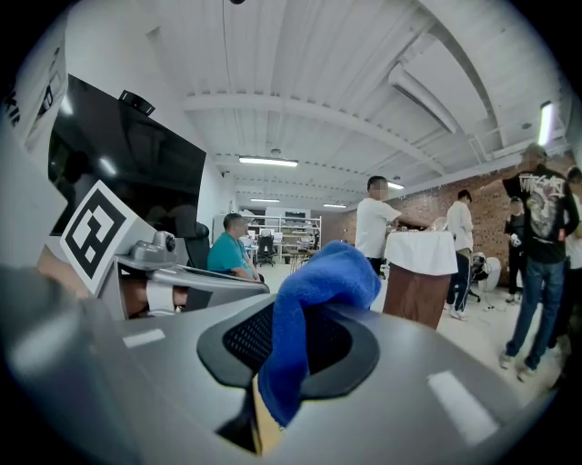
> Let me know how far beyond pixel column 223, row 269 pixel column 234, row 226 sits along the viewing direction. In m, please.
0.24 meters
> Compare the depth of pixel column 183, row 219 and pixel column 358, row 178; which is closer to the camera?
pixel column 183, row 219
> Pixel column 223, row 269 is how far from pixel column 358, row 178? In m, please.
4.35 meters
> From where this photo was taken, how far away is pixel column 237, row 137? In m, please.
2.34 meters
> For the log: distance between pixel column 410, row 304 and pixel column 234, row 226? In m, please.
1.60 meters
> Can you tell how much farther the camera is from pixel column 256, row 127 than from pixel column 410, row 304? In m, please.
1.49 meters
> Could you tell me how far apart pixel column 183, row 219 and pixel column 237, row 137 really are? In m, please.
2.32 meters
